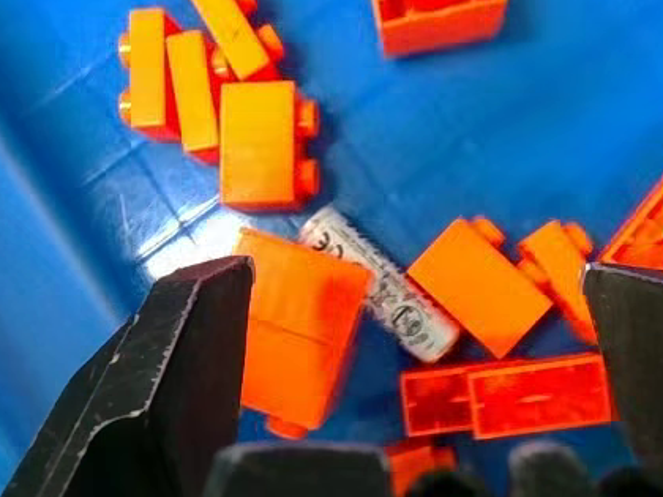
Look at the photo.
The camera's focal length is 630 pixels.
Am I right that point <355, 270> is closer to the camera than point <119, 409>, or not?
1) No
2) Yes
1)
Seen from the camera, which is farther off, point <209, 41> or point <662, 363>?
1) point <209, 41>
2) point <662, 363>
1)
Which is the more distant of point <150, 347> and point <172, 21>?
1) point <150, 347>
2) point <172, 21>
2)
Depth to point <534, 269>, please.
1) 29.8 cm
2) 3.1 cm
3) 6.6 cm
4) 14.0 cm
4)
